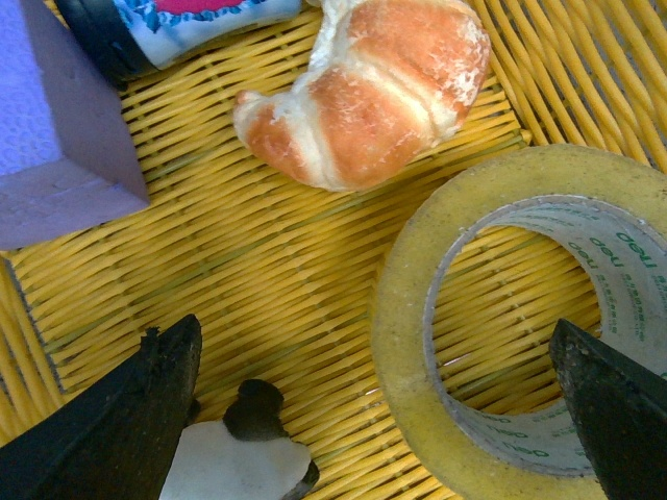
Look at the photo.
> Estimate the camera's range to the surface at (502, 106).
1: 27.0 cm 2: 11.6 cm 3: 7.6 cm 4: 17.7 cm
4
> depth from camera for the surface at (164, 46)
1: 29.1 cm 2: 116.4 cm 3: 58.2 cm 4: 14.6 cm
4
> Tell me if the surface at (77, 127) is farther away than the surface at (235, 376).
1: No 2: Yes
1
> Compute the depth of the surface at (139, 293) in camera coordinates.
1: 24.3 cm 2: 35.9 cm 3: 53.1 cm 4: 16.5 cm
4
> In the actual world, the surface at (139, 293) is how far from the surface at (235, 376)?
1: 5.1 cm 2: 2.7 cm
1
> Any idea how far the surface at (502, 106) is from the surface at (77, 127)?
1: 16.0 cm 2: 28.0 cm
1
